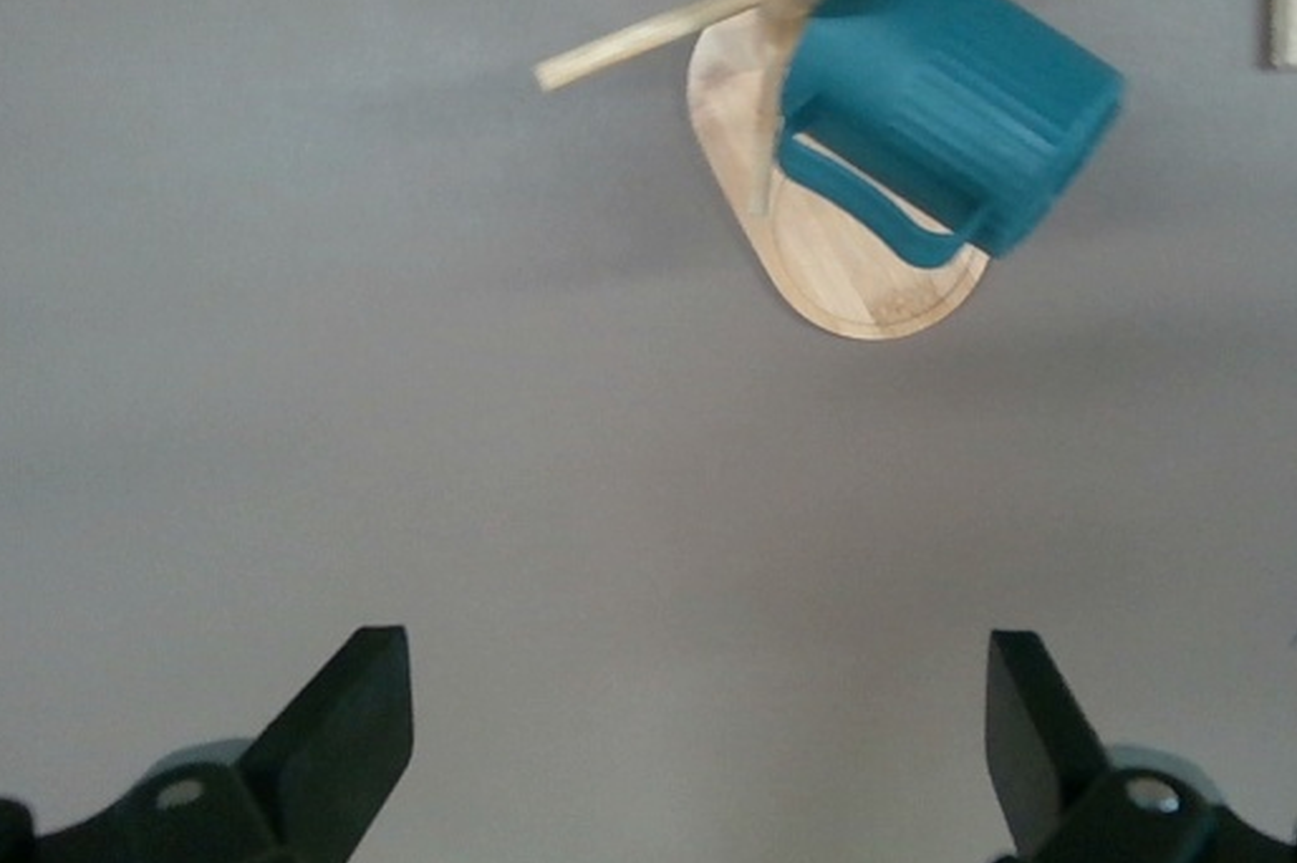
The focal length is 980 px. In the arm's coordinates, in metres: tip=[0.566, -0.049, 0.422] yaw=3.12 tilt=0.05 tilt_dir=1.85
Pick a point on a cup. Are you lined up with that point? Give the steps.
Cup: at (957, 84)
Going straight down, the gripper lands at: (733, 328)
Error right in the image ≈ 0.079 m
Error up in the image ≈ 0.116 m
Image right, in the arm's axes = (cos(yaw), sin(yaw)) = (cos(3.12), sin(3.12)) = (-1.000, 0.022)
Image up, in the arm's axes = (-sin(yaw), cos(yaw)) = (-0.022, -1.000)
Move = error right × image right + error up × image up = 0.079 × (-1.000, 0.022) + 0.116 × (-0.022, -1.000) = (-0.082, -0.114) m
New position = tip + move = (0.566, -0.049) + (-0.082, -0.114) = (0.484, -0.163) m
Length of the move = √((-0.082)² + (-0.114)²) = 0.140 m
Lined up (within 0.02 m)? 0.140 ≥ 0.02, so no
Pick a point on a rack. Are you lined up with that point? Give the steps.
Rack: at (854, 273)
Going straight down, the gripper lands at: (733, 328)
Error right in the image ≈ 0.071 m
Error up in the image ≈ 0.033 m
Image right, in the arm's axes = (cos(yaw), sin(yaw)) = (cos(3.12), sin(3.12)) = (-1.000, 0.022)
Image up, in the arm's axes = (-sin(yaw), cos(yaw)) = (-0.022, -1.000)
Move = error right × image right + error up × image up = 0.071 × (-1.000, 0.022) + 0.033 × (-0.022, -1.000) = (-0.072, -0.031) m
New position = tip + move = (0.566, -0.049) + (-0.072, -0.031) = (0.494, -0.080) m
Length of the move = √((-0.072)² + (-0.031)²) = 0.078 m
Lined up (within 0.02 m)? 0.078 ≥ 0.02, so no
